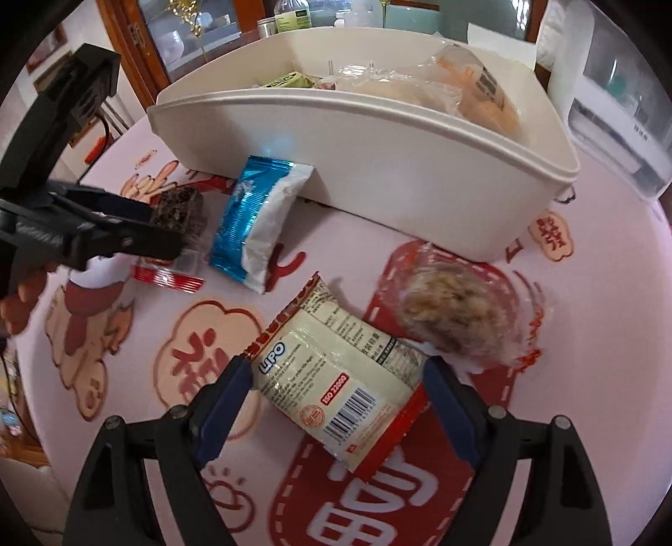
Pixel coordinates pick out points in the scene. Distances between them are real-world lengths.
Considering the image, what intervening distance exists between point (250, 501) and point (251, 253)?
5.46 inches

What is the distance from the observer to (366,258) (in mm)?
149

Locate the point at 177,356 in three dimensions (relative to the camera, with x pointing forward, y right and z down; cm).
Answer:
(13.3, -9.9, 4.2)

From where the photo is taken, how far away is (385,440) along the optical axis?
0.10 meters

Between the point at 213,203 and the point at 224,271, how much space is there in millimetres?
75

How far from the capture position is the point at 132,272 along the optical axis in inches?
6.46

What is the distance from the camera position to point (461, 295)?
106mm

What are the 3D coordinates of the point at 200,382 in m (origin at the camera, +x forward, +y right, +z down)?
(0.126, -0.078, 0.054)

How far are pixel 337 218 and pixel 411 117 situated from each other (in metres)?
0.09

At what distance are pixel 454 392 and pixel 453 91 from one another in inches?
5.01

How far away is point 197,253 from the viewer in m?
0.16

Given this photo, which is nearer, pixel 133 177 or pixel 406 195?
pixel 406 195

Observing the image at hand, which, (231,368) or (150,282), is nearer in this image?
(231,368)

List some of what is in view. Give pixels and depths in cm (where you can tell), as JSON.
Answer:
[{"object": "blue foil packet", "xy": [251, 219], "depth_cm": 13.1}, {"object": "white appliance", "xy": [621, 105]}, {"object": "white bin", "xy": [420, 177], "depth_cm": 10.3}, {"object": "pink cartoon cloth", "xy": [588, 336]}]

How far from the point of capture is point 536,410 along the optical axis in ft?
0.33

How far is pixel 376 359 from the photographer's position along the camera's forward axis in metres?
0.11

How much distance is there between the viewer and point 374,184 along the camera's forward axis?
0.12 m

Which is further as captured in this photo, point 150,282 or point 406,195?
point 150,282
